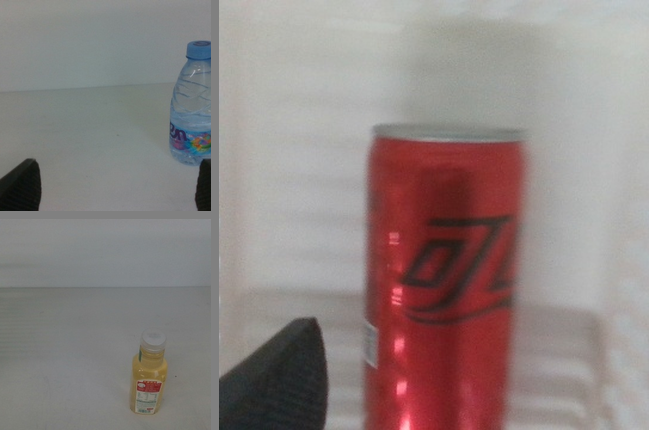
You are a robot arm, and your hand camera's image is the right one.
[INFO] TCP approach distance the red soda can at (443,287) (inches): 2.3
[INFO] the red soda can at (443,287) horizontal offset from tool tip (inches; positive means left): 0.6
